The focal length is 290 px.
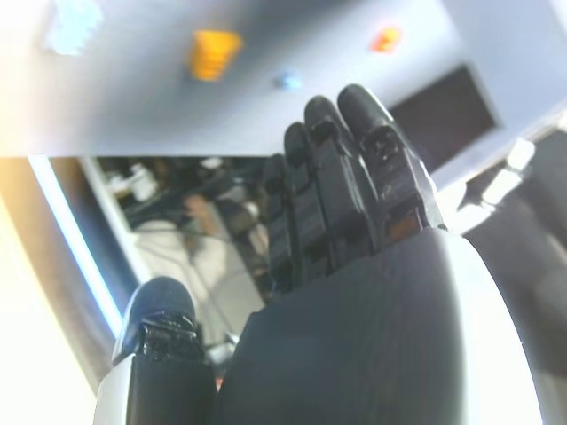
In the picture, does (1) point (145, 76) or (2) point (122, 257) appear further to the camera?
(2) point (122, 257)

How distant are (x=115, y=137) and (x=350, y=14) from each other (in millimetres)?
267

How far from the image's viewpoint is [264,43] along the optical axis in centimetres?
27.9

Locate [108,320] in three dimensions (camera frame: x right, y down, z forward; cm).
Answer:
(-27.4, 17.1, 46.7)

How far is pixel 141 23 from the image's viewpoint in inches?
7.88

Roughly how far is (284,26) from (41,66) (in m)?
0.185

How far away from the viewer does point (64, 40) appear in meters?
0.172

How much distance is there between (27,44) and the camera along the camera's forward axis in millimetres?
178

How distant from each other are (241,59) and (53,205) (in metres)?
0.406

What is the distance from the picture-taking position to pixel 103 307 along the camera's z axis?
1.542 feet

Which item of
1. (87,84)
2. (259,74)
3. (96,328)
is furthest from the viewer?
(96,328)

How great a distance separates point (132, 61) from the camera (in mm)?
228

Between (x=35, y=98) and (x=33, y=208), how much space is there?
0.329m

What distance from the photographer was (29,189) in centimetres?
47.2

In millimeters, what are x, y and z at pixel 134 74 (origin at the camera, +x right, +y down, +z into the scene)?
(-116, -108, 241)

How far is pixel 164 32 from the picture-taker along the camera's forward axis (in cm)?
21.5

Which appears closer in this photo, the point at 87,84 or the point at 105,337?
the point at 87,84

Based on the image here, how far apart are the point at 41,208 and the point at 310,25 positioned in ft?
1.554

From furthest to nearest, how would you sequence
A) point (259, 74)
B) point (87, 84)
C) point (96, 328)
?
point (96, 328), point (259, 74), point (87, 84)

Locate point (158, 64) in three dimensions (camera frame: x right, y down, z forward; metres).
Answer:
(-0.099, -0.117, 0.243)

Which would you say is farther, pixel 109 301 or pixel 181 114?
pixel 109 301

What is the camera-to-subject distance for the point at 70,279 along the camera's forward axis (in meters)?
0.456

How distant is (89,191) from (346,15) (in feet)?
1.684
